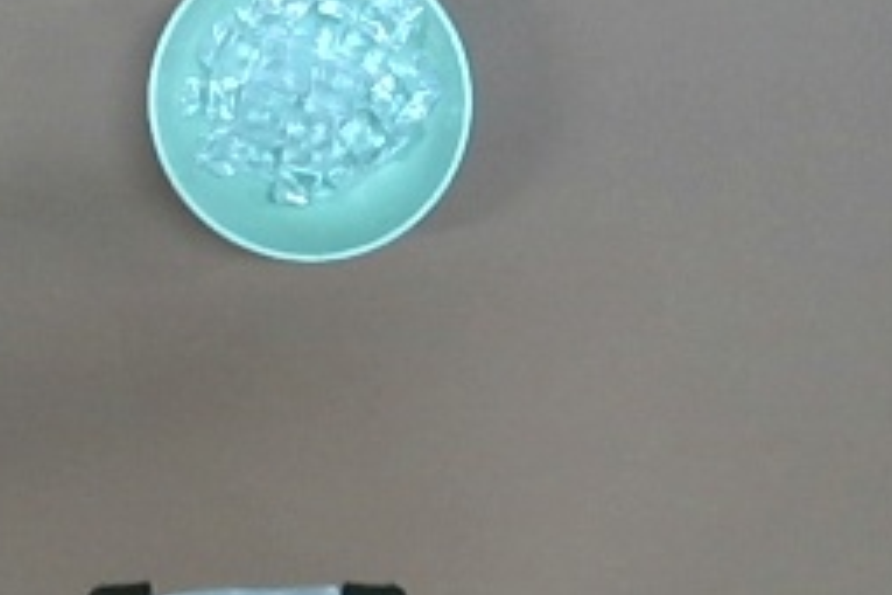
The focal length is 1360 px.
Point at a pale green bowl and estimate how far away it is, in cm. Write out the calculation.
Pixel: (369, 215)
Edge pixels: (148, 101), (470, 101)
Size in the image = 470 - 148 = 322 px
Actual size ~ 13.7 cm
Distance = focal length * actual size / size in the image = 1360 * 13.7 / 322 = 57.9 cm
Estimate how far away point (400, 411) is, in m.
0.64
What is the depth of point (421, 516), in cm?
65.2
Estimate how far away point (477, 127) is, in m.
0.62
